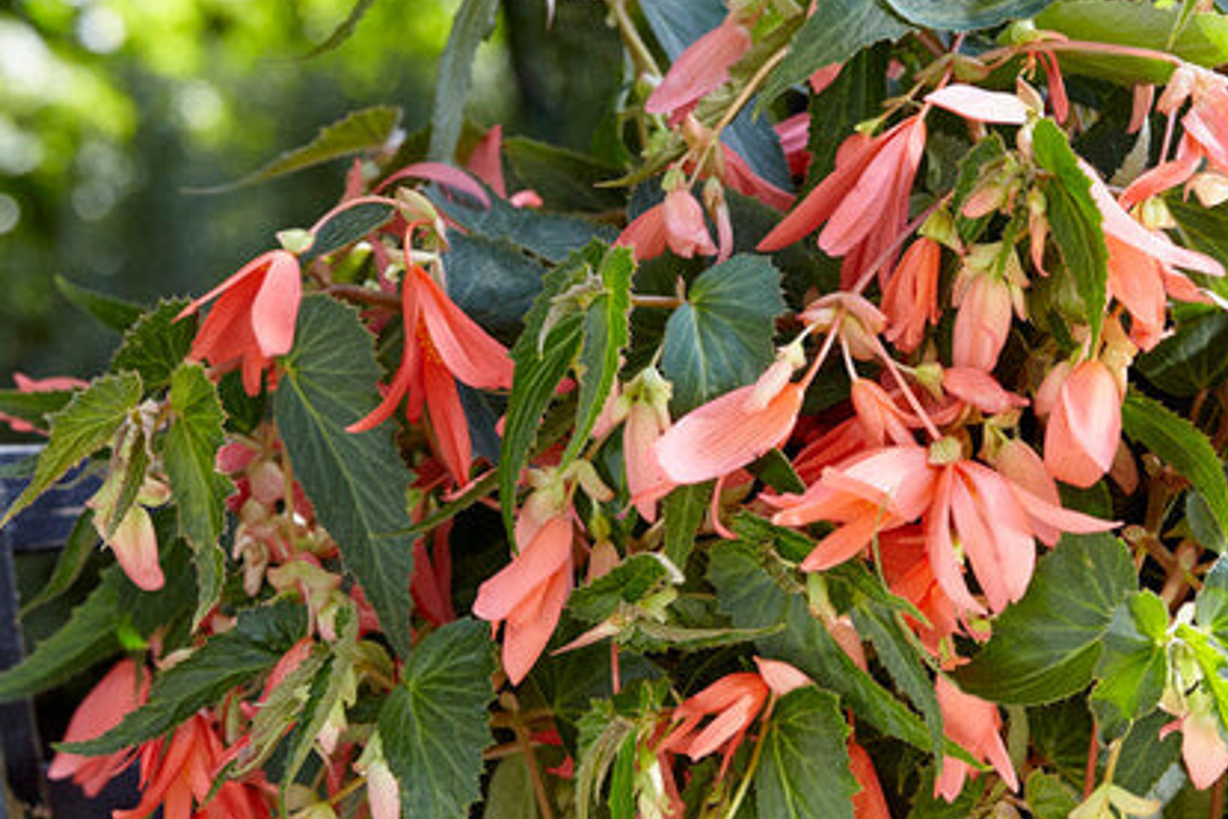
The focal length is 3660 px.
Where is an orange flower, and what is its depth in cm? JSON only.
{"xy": [440, 369], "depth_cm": 118.5}
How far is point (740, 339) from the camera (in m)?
1.121
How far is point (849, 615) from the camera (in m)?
1.113
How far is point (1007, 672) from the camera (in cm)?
113.7
